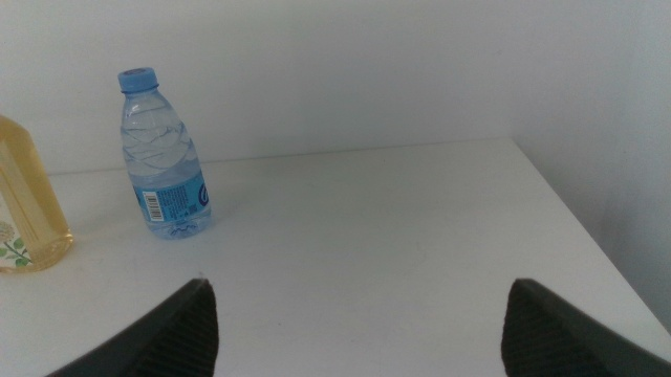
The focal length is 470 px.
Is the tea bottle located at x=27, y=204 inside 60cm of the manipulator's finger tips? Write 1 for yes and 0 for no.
1
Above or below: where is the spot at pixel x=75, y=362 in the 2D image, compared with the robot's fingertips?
below
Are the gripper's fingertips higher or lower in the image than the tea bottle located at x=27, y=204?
lower
